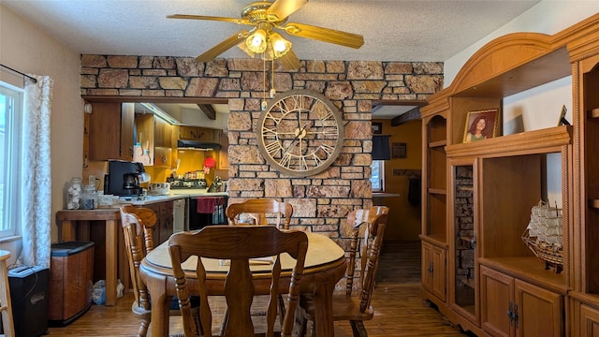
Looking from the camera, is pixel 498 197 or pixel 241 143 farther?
pixel 241 143

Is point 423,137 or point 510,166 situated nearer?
point 510,166

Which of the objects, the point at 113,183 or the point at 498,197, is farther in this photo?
the point at 113,183

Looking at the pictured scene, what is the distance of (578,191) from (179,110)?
6.20m

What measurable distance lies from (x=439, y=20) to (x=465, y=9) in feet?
0.70

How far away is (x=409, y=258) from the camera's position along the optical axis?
17.7ft

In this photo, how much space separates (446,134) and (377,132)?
3.82m

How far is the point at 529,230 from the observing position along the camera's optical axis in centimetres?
237

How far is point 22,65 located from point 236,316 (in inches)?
109

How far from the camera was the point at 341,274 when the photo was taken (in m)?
1.81

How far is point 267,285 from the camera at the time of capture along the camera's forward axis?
1.59m

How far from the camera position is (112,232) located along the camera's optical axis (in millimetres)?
3348

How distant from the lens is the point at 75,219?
332 centimetres

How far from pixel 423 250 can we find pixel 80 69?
3.87 metres

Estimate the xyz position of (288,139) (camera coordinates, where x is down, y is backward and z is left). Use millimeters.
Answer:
(-299, -3797, 113)

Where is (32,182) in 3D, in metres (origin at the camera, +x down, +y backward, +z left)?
(0.10, -2.80, 2.06)

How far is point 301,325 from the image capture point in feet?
7.53

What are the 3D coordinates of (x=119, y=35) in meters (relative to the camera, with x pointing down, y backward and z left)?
(-1.16, -3.16, 1.57)

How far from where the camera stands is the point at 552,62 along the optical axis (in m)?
2.16

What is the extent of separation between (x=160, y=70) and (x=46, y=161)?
4.62 ft

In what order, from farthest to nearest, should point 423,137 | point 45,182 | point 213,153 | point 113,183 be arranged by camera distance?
point 213,153
point 113,183
point 423,137
point 45,182

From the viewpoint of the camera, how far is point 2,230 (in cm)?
272

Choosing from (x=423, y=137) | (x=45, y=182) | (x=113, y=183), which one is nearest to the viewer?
(x=45, y=182)
